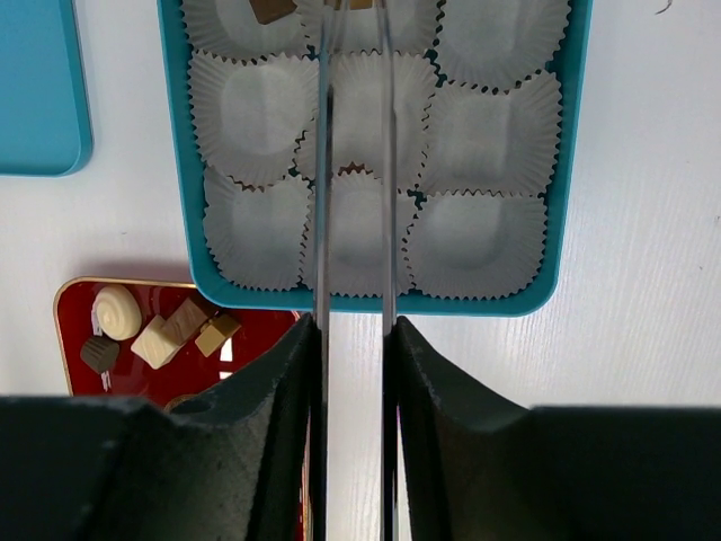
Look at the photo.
For point (635, 106) and point (166, 356), which is farther from the camera? Format: JSON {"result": "point (166, 356)"}
Work out how far point (545, 198) is from the camera's viewpoint. (Unit: meters) No need to be exact. Format: JSON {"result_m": 0.23}
does the teal box at (451, 302) sit further than 0.53 m away from the lens
Format: JSON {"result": false}
does point (311, 85) exceed 0.6 m in distance from the camera
Format: JSON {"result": false}
